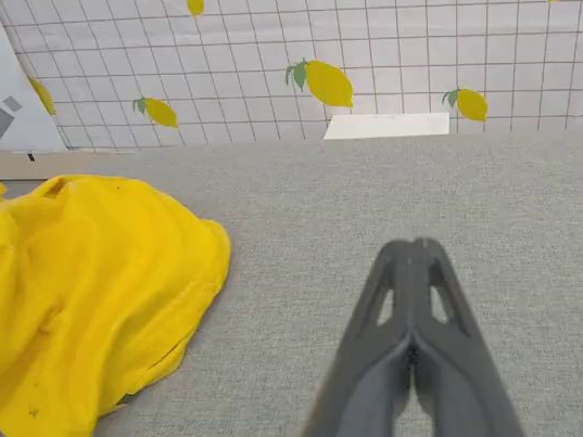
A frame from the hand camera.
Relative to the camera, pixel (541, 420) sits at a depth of 211 mm.
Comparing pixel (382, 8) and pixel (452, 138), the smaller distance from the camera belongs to pixel (452, 138).
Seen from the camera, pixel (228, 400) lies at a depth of 258 mm.
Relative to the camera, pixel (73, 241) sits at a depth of 286 mm.
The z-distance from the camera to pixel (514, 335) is 246 mm.
